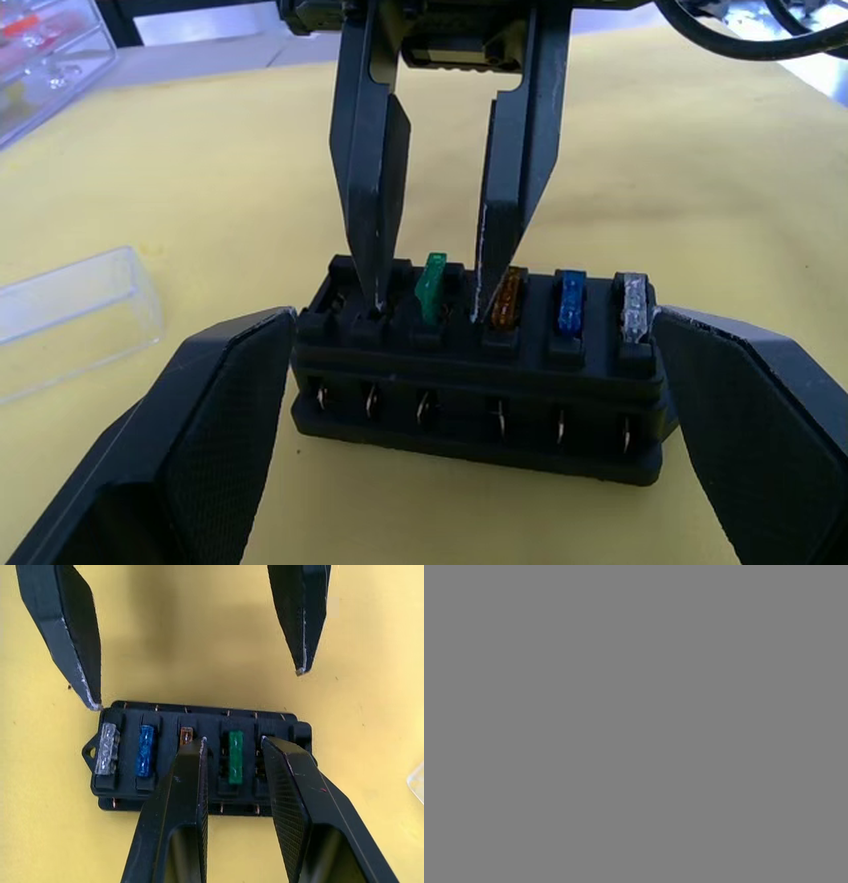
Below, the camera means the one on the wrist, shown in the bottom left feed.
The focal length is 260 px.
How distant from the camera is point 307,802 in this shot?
0.062m

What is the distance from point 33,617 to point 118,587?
0.074m

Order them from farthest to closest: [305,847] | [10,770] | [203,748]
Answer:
1. [10,770]
2. [203,748]
3. [305,847]

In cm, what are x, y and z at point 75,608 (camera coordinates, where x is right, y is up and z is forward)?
(-4.5, 3.9, 8.6)

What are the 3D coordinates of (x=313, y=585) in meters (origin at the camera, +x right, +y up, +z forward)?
(0.032, 0.044, 0.082)

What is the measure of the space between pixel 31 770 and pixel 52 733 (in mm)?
18

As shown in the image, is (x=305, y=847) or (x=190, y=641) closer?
(x=305, y=847)

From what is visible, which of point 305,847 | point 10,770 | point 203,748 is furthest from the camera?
point 10,770

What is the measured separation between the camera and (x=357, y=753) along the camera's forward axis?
0.456 ft

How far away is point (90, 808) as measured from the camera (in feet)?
0.391

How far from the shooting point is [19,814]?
0.115 m

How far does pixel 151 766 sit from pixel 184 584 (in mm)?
102

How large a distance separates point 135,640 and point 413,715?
0.519 ft

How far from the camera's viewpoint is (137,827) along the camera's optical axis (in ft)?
0.198

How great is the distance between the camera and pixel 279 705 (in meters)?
0.137

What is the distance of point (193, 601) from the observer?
0.143 m

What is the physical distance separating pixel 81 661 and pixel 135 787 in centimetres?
5.1

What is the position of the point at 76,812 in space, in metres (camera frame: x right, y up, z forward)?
(-0.061, -0.039, 0.118)

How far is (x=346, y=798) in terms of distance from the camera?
0.213ft

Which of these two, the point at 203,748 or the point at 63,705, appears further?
the point at 63,705

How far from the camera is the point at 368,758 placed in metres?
0.139

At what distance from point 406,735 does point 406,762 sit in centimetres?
1.5

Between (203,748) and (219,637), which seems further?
(219,637)
